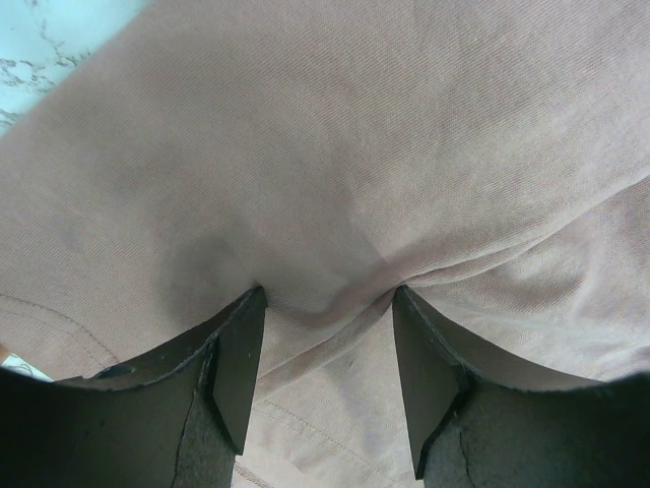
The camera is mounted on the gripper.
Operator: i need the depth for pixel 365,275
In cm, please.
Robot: 14.5
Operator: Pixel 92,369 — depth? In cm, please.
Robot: 16.5
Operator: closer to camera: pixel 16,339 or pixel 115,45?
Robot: pixel 115,45
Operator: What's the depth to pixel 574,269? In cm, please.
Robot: 14.3
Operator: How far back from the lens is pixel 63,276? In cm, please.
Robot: 14.4
